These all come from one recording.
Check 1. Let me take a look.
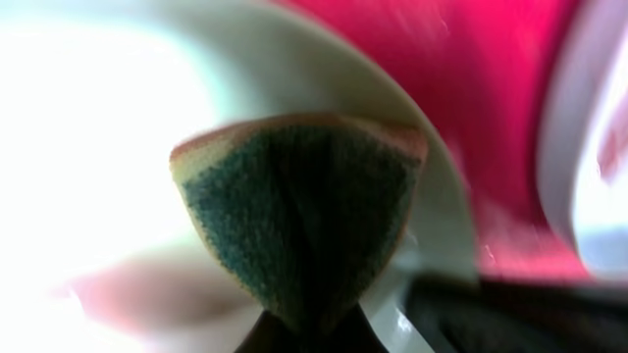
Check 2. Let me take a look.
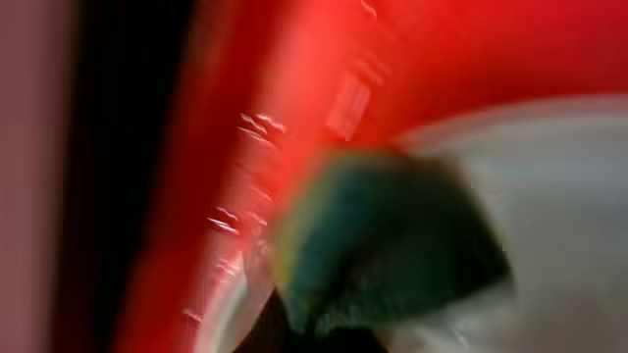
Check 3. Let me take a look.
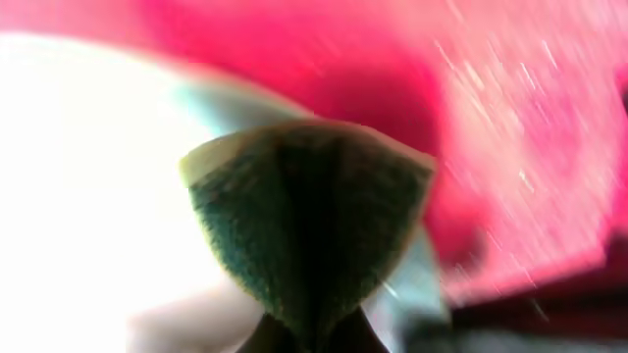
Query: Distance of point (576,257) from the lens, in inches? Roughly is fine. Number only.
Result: 7
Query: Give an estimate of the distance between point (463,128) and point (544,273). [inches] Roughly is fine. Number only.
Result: 4
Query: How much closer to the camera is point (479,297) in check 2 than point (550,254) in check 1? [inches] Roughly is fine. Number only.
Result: 2
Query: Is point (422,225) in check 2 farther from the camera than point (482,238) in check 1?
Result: no
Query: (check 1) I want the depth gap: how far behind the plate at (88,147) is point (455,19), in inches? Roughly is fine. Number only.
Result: 1
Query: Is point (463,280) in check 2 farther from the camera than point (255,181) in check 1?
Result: yes
